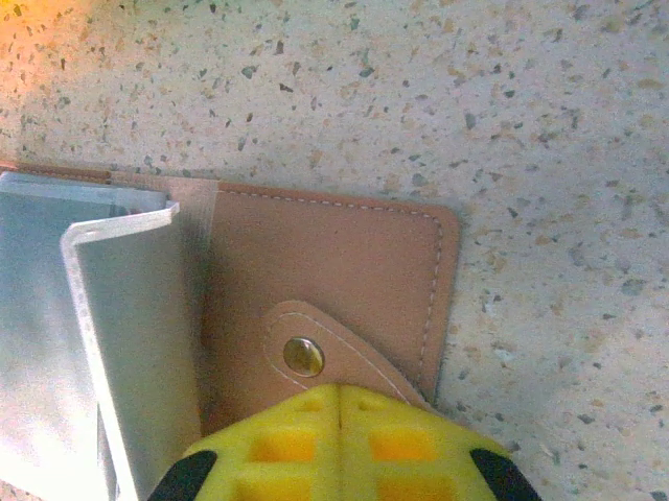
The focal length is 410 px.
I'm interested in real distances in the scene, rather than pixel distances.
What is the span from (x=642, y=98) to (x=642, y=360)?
4.8 centimetres

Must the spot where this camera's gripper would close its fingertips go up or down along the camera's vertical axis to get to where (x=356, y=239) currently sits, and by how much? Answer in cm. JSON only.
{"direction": "up", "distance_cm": 3.8}

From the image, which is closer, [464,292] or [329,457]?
[329,457]

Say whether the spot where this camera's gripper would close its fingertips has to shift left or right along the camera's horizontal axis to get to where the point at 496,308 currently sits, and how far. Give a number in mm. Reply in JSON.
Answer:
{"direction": "right", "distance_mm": 32}

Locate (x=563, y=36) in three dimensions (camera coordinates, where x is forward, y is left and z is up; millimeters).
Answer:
(78, -44, 42)

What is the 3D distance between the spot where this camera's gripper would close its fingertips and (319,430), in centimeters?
2.4

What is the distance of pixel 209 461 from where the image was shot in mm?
61

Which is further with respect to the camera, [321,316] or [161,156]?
[161,156]

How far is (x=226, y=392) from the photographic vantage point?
10.9 centimetres

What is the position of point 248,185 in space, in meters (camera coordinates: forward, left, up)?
(0.105, 0.022, 0.018)

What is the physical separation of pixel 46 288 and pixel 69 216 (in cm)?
2.8

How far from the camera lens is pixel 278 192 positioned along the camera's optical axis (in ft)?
0.333

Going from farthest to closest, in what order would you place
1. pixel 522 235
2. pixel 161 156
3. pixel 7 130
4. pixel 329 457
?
pixel 7 130, pixel 161 156, pixel 522 235, pixel 329 457

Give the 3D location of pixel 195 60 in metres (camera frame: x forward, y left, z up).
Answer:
(0.110, 0.038, 0.053)

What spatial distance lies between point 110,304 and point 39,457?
0.312ft

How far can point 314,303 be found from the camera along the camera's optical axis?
0.098 metres

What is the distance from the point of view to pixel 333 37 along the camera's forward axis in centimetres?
9.5

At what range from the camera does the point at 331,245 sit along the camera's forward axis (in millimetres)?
96

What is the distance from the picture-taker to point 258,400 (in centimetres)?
10.5

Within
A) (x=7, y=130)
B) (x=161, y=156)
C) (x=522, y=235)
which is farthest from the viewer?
(x=7, y=130)

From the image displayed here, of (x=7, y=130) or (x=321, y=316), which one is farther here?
(x=7, y=130)

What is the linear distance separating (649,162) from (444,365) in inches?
2.17

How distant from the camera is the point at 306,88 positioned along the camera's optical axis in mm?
98

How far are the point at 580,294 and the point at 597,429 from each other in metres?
0.027

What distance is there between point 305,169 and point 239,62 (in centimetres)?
3.4

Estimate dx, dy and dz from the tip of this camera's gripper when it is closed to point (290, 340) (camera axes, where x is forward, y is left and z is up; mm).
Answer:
(7, 13, 14)

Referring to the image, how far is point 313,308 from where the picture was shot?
97 millimetres
